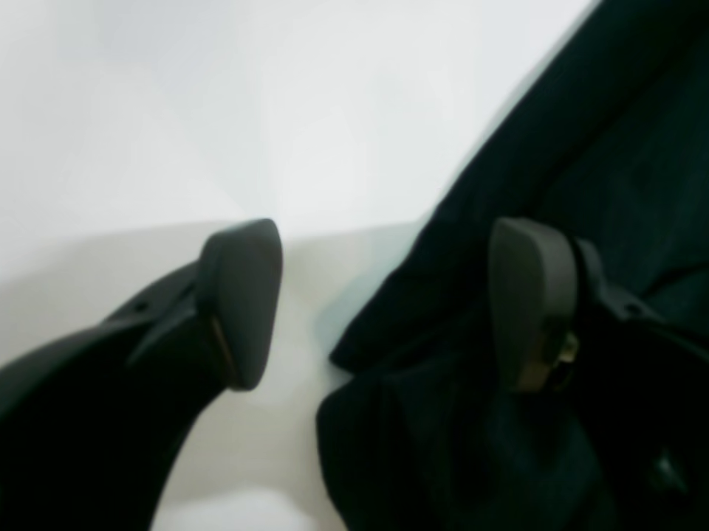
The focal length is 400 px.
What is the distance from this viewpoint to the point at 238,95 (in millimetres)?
122

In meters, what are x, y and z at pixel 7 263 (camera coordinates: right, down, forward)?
(-0.109, 0.000, 0.137)

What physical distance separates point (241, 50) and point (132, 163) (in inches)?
1.85

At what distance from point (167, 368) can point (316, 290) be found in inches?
2.47

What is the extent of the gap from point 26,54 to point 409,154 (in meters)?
0.11

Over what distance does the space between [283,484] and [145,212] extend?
4.13 inches

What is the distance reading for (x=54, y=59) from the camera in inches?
4.86

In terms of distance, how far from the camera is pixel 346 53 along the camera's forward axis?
4.67 inches

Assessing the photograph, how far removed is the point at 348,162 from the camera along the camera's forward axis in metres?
0.12

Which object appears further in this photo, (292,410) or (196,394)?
(292,410)

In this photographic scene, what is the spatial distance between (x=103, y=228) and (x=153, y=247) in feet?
0.05

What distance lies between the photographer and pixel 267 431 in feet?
0.47

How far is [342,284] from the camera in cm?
13.3

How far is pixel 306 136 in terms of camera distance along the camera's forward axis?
0.12 metres

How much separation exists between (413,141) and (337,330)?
6.6 centimetres

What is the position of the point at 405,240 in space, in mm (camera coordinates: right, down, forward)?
(17, -8, 129)

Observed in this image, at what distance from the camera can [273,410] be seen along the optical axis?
0.467 feet

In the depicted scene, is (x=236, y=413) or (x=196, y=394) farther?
(x=236, y=413)

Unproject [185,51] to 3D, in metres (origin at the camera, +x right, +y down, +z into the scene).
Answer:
(-0.048, -0.062, 0.121)

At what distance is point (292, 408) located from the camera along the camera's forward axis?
0.464 feet
